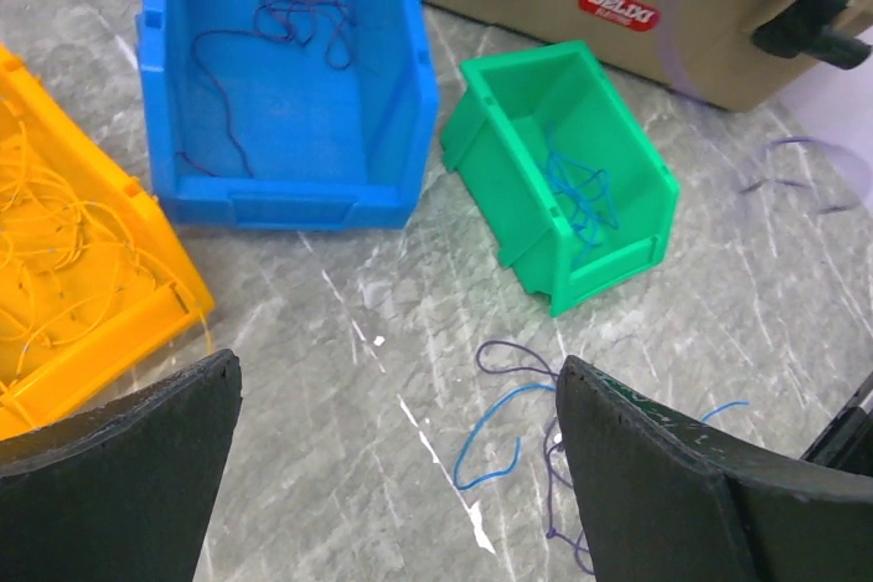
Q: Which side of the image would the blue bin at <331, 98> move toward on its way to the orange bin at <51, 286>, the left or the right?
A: left
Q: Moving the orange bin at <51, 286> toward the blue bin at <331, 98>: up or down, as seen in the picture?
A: up
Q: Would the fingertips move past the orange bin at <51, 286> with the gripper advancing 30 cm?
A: yes
